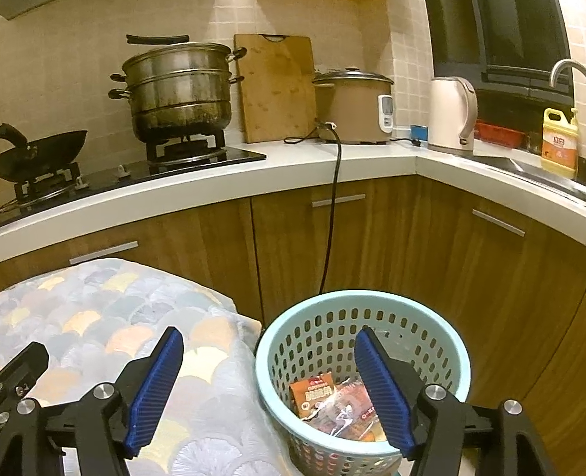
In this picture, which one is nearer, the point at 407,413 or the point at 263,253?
the point at 407,413

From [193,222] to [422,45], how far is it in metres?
1.262

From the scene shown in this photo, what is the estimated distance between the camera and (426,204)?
713 millimetres

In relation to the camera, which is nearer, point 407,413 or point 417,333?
point 407,413

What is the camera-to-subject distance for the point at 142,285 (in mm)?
365

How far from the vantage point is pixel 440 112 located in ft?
2.455

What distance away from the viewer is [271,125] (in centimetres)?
103.5

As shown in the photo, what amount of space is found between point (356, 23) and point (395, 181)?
91.9 centimetres

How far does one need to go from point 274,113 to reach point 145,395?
1088 millimetres

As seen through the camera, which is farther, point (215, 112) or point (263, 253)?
point (215, 112)

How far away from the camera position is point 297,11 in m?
0.944

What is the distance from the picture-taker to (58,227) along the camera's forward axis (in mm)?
391

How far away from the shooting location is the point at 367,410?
0.351 metres

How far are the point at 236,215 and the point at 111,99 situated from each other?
714 millimetres

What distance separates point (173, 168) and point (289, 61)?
705mm

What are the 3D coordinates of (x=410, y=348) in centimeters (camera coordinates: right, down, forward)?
(18.8, 17.0, 41.2)

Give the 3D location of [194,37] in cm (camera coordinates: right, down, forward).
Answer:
(-33.5, -73.9, 83.4)

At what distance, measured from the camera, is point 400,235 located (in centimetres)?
78.3

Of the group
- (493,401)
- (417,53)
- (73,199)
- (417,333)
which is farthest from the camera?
(417,53)

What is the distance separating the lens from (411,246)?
793mm

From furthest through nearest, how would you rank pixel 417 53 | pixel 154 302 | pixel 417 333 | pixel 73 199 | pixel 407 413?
pixel 417 53, pixel 73 199, pixel 417 333, pixel 154 302, pixel 407 413

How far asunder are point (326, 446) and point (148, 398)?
222 mm

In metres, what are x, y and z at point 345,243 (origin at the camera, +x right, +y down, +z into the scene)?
(0.129, 0.012, 0.706)
